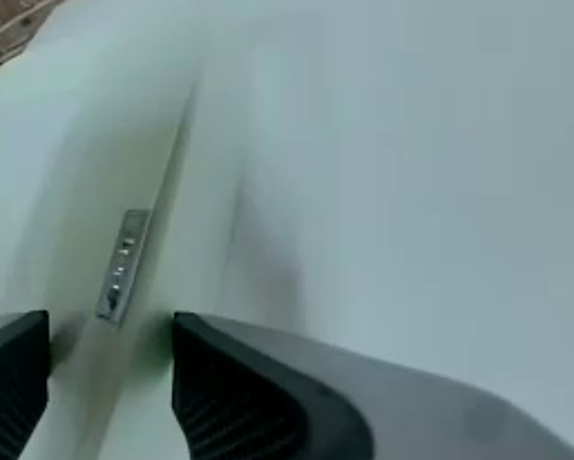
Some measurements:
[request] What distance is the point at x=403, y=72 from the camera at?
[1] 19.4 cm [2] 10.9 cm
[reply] [1] 19.4 cm
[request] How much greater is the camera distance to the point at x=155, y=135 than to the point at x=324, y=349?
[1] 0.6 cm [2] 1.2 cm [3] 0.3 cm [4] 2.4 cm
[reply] [4] 2.4 cm
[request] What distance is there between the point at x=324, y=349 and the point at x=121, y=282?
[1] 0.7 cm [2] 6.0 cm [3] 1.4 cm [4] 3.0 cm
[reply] [2] 6.0 cm
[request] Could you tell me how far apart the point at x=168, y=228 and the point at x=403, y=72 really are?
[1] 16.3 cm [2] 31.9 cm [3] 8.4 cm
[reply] [1] 16.3 cm
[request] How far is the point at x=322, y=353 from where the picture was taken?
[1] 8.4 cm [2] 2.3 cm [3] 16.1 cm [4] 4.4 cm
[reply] [1] 8.4 cm
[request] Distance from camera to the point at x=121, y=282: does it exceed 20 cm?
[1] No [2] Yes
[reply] [1] No
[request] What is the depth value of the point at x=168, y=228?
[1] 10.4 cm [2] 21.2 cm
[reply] [1] 10.4 cm
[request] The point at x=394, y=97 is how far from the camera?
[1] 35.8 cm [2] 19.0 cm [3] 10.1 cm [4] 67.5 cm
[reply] [2] 19.0 cm
